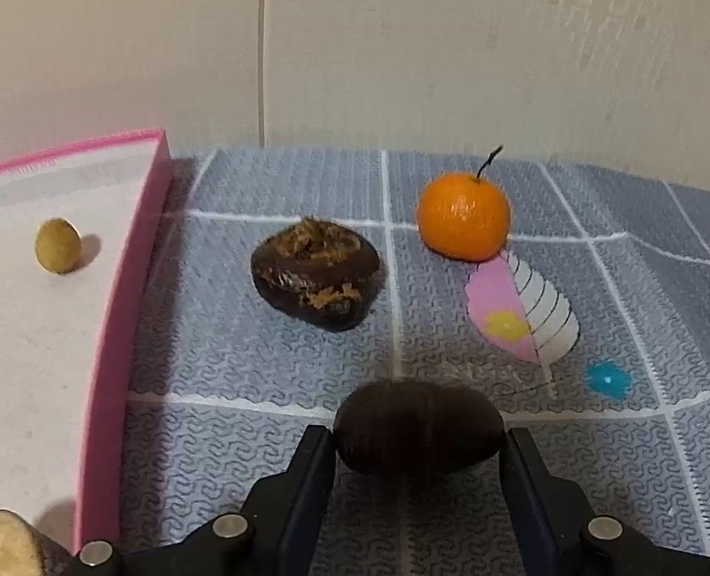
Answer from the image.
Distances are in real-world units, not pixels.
Measured point to point, pixel (x=639, y=156) and pixel (x=640, y=536) are 0.304 meters apart.
Pixel (x=579, y=242) is at a depth of 0.219 meters.
The range from the camera to pixel (x=639, y=156) is 0.280 meters.
The real-world distance between pixel (x=176, y=311) and pixel (x=110, y=488) is approximately 0.079 meters.
Of pixel (x=381, y=283) and pixel (x=563, y=100), the one in front from the camera's view is pixel (x=381, y=283).
The direct distance between pixel (x=579, y=242) and pixel (x=563, y=100) works out to 0.106 meters.
